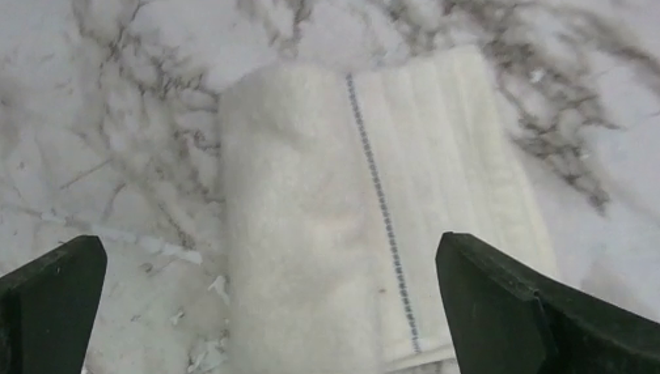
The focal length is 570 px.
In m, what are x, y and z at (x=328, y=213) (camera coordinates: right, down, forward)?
(-0.001, 0.012, 0.257)

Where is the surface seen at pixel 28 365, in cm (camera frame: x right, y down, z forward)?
(-5.6, 3.3, 10.2)

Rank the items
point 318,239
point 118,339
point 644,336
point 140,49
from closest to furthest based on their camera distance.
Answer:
point 644,336
point 318,239
point 118,339
point 140,49

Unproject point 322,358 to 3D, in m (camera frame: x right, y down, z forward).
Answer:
(-0.003, 0.069, 0.228)

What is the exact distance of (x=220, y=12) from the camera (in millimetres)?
349

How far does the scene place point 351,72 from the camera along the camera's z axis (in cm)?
33.9

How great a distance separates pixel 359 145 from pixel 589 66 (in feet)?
0.534

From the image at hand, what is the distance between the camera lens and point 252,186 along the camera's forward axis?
260 millimetres

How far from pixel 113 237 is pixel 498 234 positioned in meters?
0.202

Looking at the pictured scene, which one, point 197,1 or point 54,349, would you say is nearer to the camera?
point 54,349

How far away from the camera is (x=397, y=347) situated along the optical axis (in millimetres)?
276

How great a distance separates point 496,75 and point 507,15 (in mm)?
47

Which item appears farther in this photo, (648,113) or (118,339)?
(648,113)

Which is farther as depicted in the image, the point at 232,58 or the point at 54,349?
the point at 232,58

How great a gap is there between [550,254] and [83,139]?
10.28 inches

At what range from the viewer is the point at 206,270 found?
28.9 centimetres

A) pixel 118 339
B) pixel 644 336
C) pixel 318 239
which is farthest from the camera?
pixel 118 339

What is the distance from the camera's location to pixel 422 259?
29.0cm

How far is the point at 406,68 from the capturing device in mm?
308

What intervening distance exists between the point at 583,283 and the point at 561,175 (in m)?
0.060

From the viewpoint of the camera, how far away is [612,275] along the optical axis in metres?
0.303

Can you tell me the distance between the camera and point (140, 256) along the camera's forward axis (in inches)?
11.36

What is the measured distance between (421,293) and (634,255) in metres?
0.119
